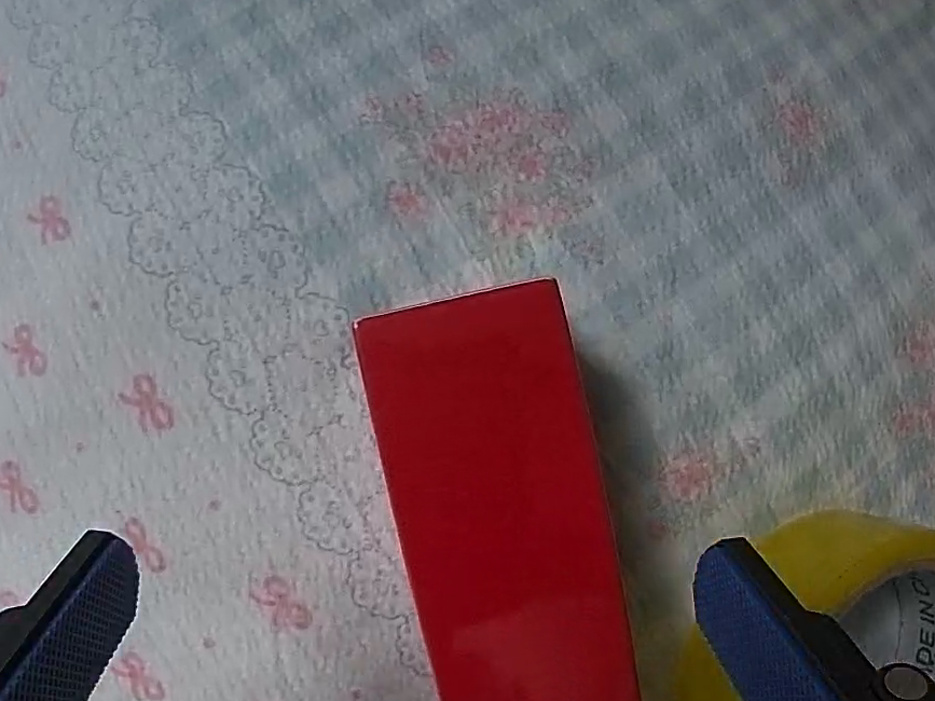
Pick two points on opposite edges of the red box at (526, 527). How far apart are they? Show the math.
Physical size ~ 4.0 cm
Edges: (404, 556), (607, 509)
Size in pixels = sqrt((607 - 404)**2 + (556 - 509)**2) = 208 px
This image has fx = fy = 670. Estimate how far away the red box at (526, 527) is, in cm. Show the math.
Distance from the camera = focal length * physical size / size in pixels = 670 * 4.0 / 208 = 12.9 cm
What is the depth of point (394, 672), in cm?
15.4
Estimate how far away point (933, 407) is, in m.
0.159
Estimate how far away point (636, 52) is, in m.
0.169
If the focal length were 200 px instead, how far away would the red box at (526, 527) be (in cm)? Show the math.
Distance from the camera = focal length * physical size / size in pixels = 200 * 4.0 / 208 = 3.8 cm
